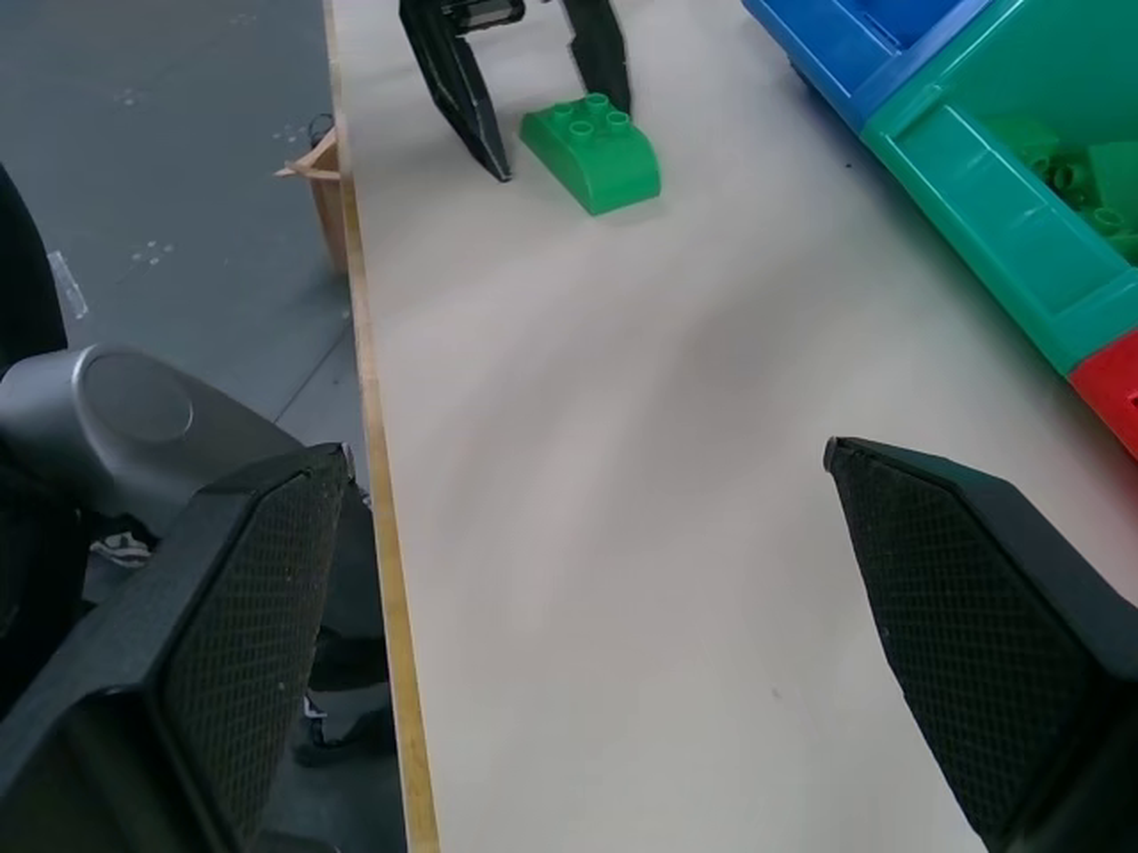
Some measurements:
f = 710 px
The vector from the green block near <587, 141> to the red block near <1105, 381> has a length of 0.179 m.
The distance from the camera to the blue bin near <859, 48> is 0.255 m.
Side to side, the width of the green block near <587, 141> is about 0.033 m.
